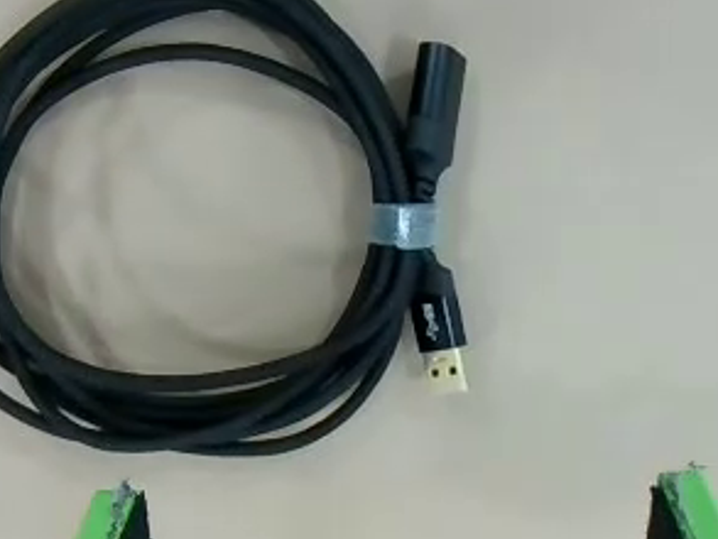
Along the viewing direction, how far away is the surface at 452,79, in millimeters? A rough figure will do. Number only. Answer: 233
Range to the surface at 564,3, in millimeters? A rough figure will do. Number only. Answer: 246
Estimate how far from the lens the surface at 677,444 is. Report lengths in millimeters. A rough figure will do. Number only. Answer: 266
